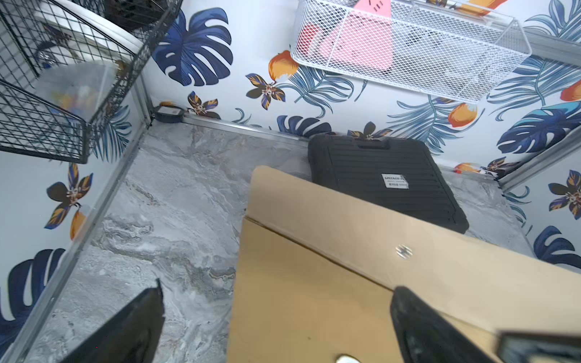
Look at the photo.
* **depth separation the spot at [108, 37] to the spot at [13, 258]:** 0.109 metres
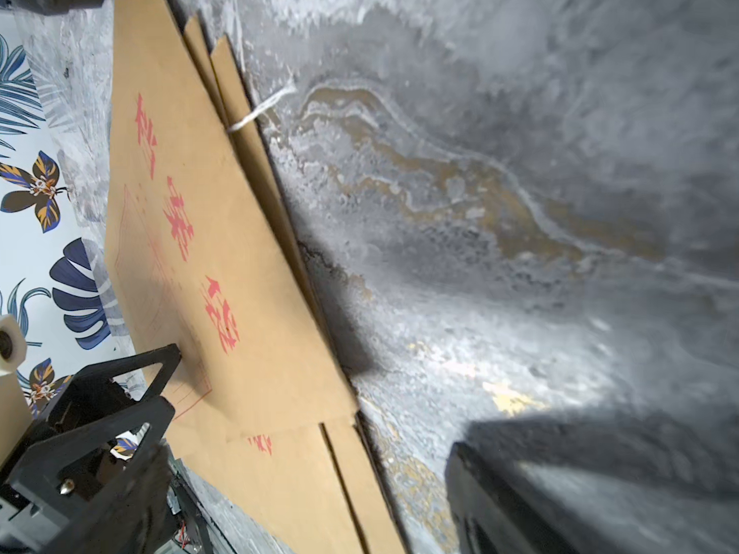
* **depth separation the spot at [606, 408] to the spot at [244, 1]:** 0.034 metres
